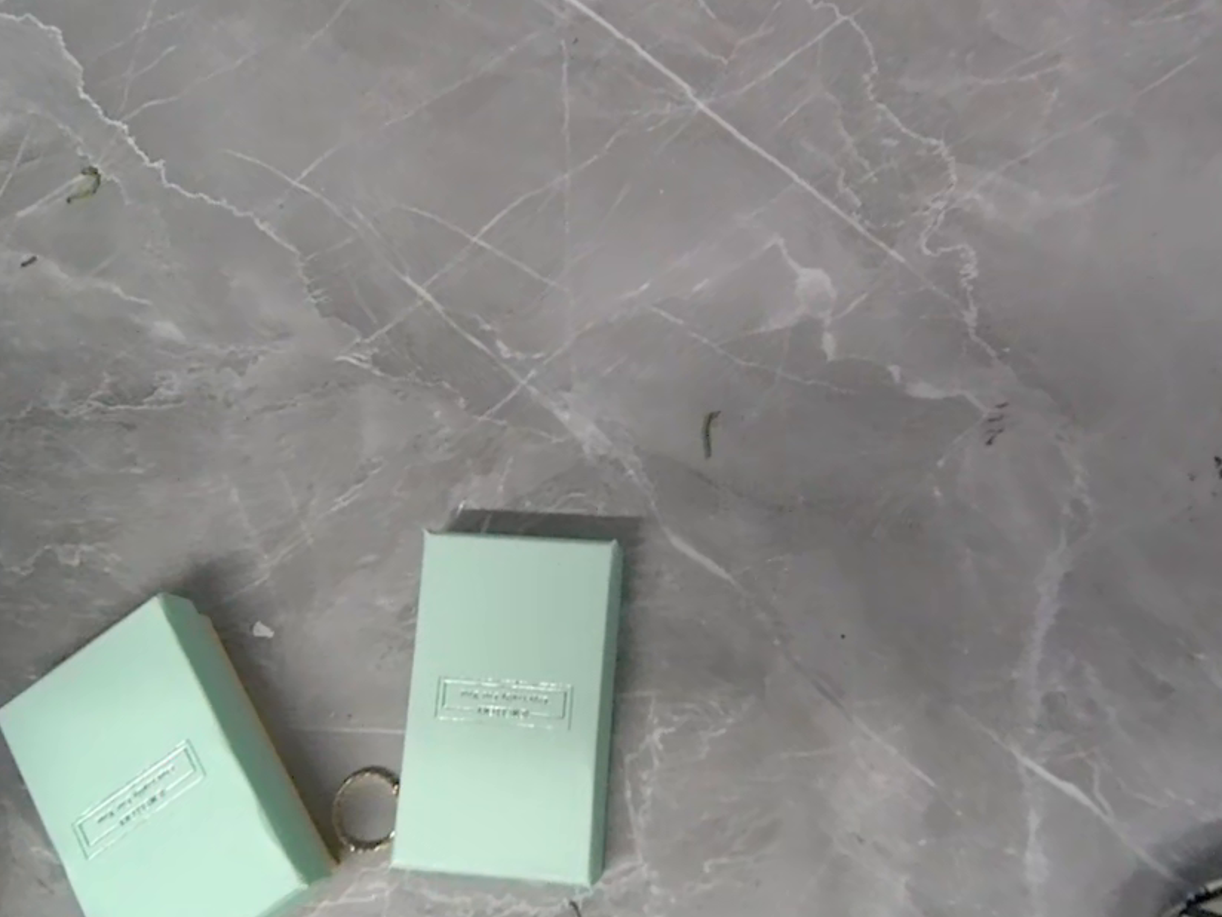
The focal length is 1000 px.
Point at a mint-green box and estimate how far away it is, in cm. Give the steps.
Pixel: (510, 678)
Opposite edges: (410, 699), (611, 716)
Size in the image = √((611 − 410)² + (716 − 699)²) = 202 px
Real size ≈ 5.1 cm
Distance from the camera = focal length × real size ÷ size in the image = 1000 × 5.1 ÷ 202 = 25.2 cm
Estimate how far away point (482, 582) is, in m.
0.256
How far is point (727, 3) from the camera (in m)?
0.297
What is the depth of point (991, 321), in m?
0.269
